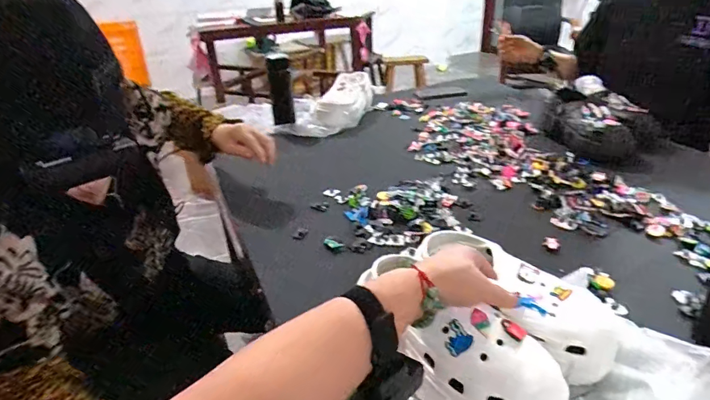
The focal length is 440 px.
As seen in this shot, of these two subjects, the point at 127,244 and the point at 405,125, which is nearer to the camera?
the point at 127,244

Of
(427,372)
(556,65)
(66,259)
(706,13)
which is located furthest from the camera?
(556,65)

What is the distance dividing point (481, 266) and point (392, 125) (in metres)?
0.731

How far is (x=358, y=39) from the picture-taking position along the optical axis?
8.475 feet

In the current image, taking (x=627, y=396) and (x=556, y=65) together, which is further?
(x=556, y=65)

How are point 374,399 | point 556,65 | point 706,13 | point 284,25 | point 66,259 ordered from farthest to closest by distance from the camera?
point 284,25, point 556,65, point 706,13, point 66,259, point 374,399

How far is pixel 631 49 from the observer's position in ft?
4.136

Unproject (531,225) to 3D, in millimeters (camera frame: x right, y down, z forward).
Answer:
(298, 43, 741)

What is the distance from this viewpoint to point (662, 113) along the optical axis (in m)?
1.257

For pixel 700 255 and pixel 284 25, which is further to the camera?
pixel 284 25

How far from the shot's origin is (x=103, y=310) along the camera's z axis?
0.748m

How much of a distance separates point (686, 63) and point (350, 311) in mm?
1314

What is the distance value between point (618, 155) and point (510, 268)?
1.902 ft

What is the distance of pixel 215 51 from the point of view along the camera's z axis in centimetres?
222.4

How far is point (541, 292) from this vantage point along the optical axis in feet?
1.617

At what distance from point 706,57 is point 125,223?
1.430 metres

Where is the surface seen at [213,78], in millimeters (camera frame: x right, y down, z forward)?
(-777, -671, 2423)

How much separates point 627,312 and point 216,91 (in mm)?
2394

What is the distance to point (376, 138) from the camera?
111.0 centimetres

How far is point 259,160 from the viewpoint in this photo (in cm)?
77.3

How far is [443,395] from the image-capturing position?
41.7 centimetres

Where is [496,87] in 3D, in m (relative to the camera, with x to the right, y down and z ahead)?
(0.459, -0.365, 1.431)

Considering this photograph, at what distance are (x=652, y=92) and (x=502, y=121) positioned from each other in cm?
49.4
